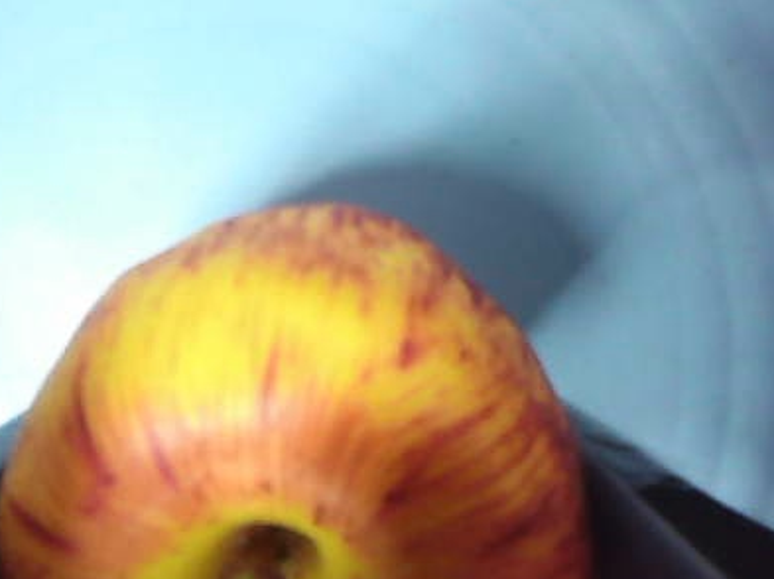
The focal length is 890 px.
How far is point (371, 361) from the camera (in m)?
0.083
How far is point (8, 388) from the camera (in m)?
0.152
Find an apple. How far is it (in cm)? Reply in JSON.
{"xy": [296, 440], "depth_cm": 8.1}
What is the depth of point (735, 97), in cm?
13.1
